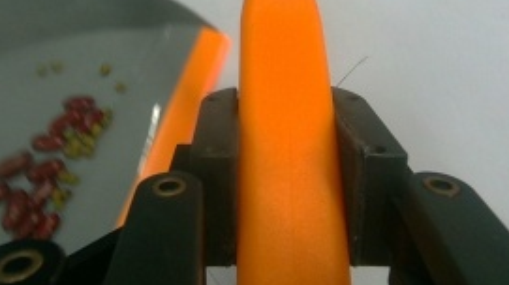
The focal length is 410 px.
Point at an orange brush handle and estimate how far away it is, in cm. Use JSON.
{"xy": [292, 261], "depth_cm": 7.5}
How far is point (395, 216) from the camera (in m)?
0.076
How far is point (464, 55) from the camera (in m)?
0.215
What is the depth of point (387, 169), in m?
0.075
